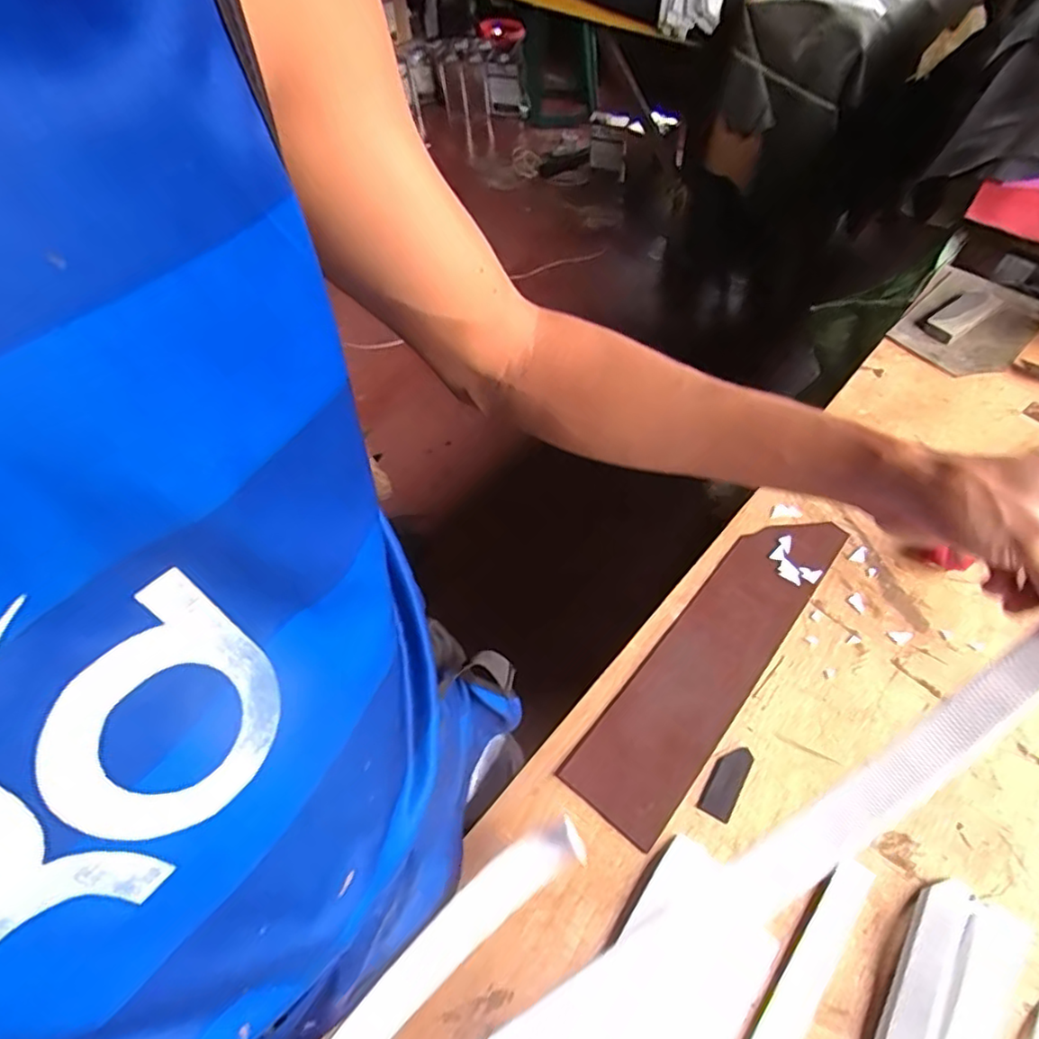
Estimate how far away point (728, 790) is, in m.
0.554
